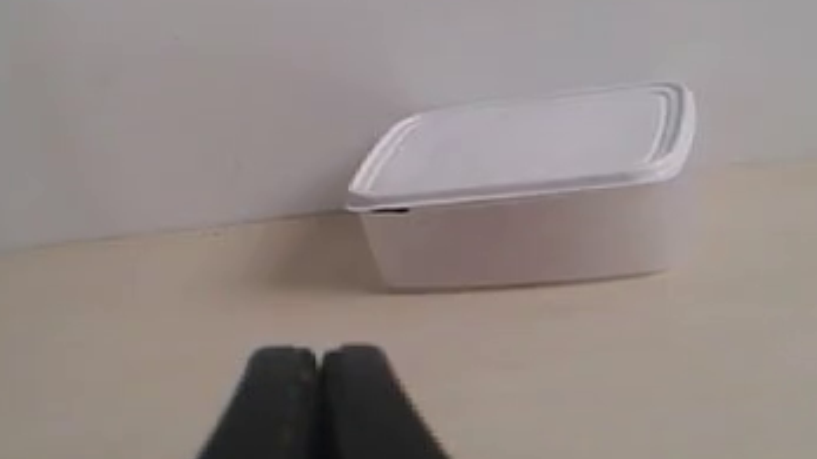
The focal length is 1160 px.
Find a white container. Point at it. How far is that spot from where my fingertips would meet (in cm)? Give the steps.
Where the fingertips would meet: at (322, 435), depth ≈ 12.0 cm
White container: at (528, 189), depth ≈ 60.5 cm
Ahead = object depth − fingertip depth = 60.5 − 12.0 = 48.5 cm
Right of the fingertips ≈ 11.4 cm
Down from the fingertips ≈ 0.8 cm
Straight-line distance = √(ahead² + right² + down²) = √(48.5² + 11.4² + 0.8²) = 49.8 cm
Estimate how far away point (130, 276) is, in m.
0.780
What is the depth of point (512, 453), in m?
0.488
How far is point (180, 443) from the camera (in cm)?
56.6
